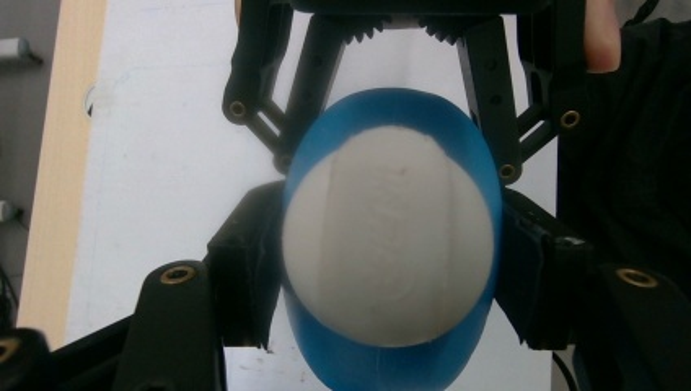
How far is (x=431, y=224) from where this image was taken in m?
0.065

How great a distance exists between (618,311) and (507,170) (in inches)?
1.92

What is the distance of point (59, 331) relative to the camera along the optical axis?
40.3 cm

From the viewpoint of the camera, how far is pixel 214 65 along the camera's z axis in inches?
15.39

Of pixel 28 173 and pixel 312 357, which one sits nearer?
pixel 312 357

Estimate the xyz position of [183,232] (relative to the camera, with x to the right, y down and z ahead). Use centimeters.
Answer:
(-17.5, 3.9, 38.0)

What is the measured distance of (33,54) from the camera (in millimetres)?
1269

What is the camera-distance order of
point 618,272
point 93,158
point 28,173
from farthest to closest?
point 28,173 → point 93,158 → point 618,272

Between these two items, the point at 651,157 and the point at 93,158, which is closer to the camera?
the point at 651,157

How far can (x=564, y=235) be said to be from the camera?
0.068m

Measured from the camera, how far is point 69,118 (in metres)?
0.447

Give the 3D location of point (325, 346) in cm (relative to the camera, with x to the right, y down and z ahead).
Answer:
(-0.5, 3.4, 7.9)

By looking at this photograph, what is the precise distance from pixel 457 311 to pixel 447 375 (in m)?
0.022

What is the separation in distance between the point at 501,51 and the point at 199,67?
0.386 metres

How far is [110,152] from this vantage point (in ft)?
1.334

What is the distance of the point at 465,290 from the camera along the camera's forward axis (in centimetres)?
6.7

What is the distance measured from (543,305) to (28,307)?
22.20 inches
